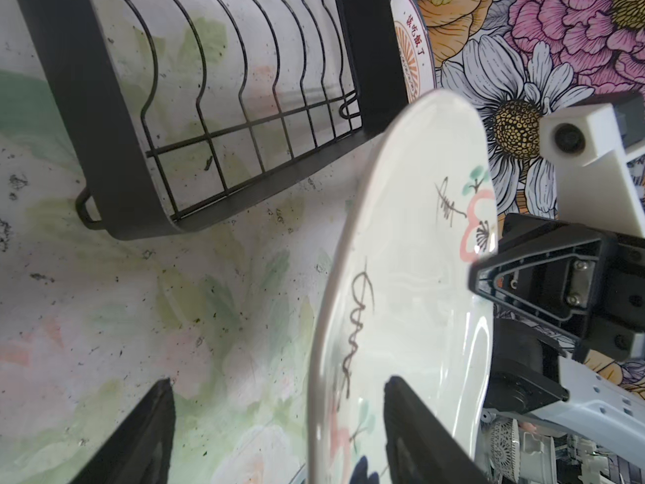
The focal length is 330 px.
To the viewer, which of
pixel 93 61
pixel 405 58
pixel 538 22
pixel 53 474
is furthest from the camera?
pixel 538 22

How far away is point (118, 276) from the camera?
16.3 centimetres

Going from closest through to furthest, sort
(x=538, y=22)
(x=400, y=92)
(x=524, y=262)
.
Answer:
(x=524, y=262)
(x=400, y=92)
(x=538, y=22)

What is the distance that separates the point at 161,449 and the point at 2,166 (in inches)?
4.99

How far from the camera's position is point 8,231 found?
0.408ft

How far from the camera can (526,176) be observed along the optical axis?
0.652 meters

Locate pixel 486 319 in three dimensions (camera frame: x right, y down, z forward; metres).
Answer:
(0.105, 0.046, 0.239)

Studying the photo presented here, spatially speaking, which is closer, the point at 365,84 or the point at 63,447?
the point at 63,447

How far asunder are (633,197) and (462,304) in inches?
4.85

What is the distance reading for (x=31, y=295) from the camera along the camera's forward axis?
0.432ft

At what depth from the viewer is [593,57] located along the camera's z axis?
0.562 metres

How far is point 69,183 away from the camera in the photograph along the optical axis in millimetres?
143

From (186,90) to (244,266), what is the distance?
11.6 cm

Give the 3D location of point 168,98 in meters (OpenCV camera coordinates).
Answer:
(-0.092, -0.080, 0.183)

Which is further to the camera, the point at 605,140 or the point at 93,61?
the point at 605,140

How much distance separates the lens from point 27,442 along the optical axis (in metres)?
0.133

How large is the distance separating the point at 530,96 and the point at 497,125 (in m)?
0.064

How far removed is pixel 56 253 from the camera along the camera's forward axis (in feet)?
0.458

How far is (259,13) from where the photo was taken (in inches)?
9.70

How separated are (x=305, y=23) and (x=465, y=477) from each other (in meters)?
0.331

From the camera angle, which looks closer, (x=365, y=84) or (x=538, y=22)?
(x=365, y=84)

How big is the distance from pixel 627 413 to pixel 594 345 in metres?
0.273

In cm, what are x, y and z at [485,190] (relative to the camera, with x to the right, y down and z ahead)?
(9.4, -3.0, 20.8)
